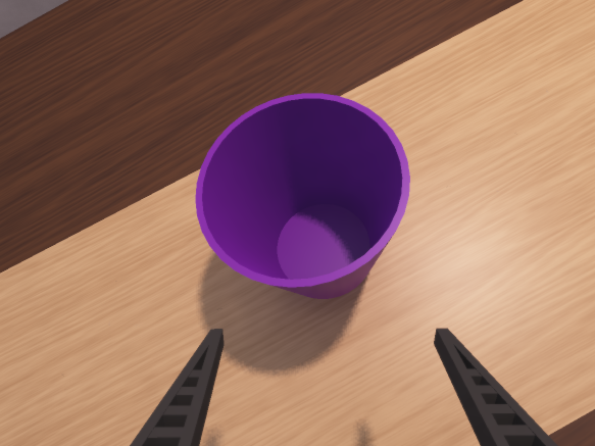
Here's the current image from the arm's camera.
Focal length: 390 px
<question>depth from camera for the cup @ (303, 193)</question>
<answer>about 24.0 cm</answer>
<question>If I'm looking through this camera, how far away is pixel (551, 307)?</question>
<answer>about 20.9 cm</answer>
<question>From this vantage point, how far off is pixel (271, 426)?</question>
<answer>about 21.2 cm</answer>
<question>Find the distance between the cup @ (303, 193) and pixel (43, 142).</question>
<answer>about 23.1 cm</answer>
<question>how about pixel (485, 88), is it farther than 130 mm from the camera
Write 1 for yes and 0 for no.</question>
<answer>1</answer>
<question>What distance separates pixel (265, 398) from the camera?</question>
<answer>about 21.8 cm</answer>
